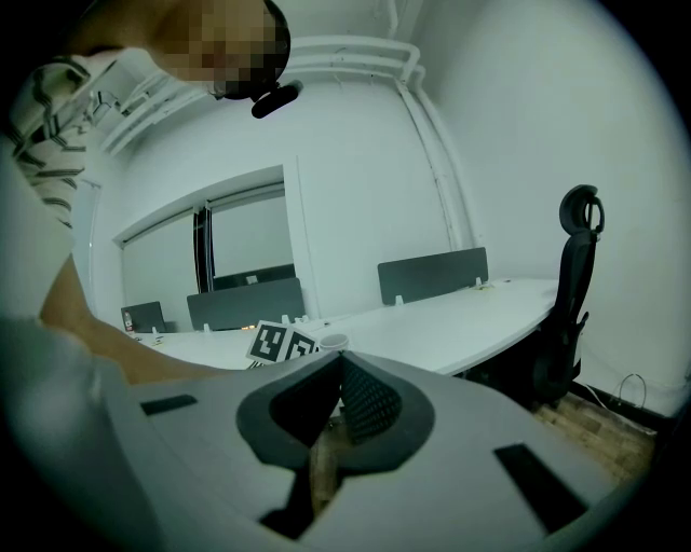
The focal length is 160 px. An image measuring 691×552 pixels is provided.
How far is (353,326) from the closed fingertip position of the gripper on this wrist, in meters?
0.62

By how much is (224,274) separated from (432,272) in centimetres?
145.3

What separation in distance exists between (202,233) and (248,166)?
0.66 m

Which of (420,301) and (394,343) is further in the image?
(420,301)

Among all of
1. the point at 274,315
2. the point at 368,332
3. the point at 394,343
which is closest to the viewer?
the point at 394,343

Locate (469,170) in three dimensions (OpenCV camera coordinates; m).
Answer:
(0.975, -0.799, 0.960)

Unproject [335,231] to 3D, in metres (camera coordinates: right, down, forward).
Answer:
(-0.051, -0.258, 0.977)

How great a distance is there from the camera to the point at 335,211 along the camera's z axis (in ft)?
3.21

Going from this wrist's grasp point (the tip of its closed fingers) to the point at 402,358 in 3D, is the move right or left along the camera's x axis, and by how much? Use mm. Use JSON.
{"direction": "right", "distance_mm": 159}

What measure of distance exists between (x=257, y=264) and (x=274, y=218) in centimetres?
36.5

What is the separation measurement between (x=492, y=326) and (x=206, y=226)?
1808 millimetres

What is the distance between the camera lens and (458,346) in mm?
363

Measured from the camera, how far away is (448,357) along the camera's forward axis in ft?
1.09

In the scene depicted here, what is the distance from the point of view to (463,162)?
0.97 metres

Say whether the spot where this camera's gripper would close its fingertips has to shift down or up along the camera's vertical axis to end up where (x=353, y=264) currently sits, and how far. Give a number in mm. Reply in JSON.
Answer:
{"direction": "up", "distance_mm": 106}

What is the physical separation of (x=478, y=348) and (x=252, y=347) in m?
0.50

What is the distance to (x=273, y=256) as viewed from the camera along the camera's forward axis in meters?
1.12

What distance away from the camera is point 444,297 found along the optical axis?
0.86 metres

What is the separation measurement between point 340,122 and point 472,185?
112.0 centimetres

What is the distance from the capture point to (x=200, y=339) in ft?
2.29

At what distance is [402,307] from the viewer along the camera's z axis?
0.83 m

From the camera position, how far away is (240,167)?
0.93m

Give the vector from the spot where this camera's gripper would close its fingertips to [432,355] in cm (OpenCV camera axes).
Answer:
(23.3, 15.6, 25.5)

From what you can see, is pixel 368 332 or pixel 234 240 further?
pixel 234 240

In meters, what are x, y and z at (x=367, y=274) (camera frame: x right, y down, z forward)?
(0.147, 0.005, 0.989)

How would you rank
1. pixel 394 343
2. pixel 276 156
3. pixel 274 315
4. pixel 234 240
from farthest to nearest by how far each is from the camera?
pixel 234 240
pixel 276 156
pixel 274 315
pixel 394 343

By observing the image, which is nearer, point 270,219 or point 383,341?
point 383,341
